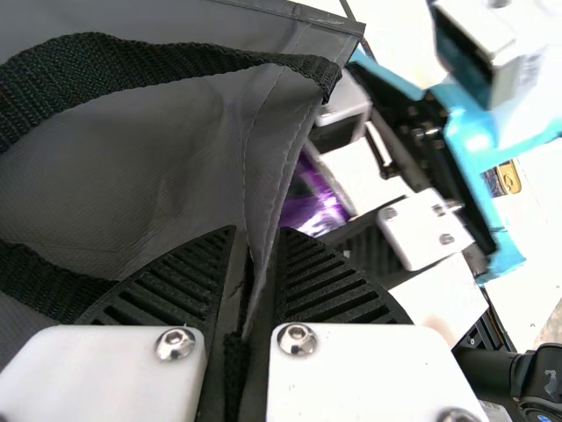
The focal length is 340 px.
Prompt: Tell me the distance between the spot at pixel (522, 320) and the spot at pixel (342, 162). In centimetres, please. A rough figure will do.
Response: Around 45 cm.

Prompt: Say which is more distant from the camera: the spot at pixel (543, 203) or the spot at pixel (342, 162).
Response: The spot at pixel (543, 203).

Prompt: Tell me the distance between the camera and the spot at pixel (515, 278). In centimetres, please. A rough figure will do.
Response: Around 62 cm.

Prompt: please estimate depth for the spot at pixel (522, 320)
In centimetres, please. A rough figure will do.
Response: Around 60 cm.

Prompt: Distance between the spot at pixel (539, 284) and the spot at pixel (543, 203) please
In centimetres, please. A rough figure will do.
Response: Around 18 cm.

